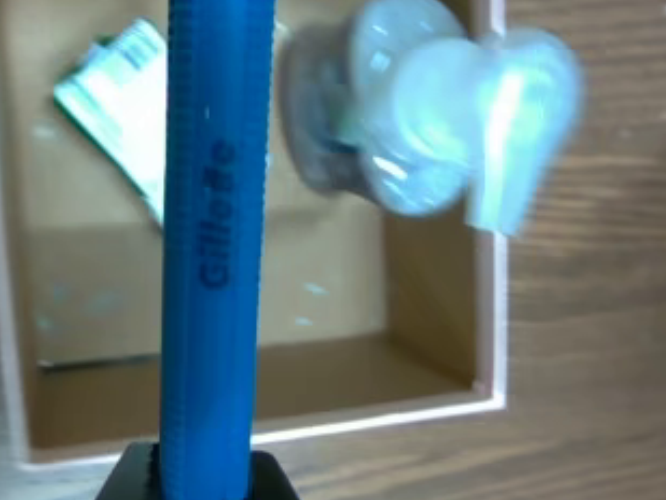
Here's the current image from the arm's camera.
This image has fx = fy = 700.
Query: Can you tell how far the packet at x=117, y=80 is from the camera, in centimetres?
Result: Around 29.3 centimetres.
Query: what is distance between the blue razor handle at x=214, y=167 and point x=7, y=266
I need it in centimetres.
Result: Roughly 19.0 centimetres.
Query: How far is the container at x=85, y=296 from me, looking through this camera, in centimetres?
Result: 32.7 centimetres.
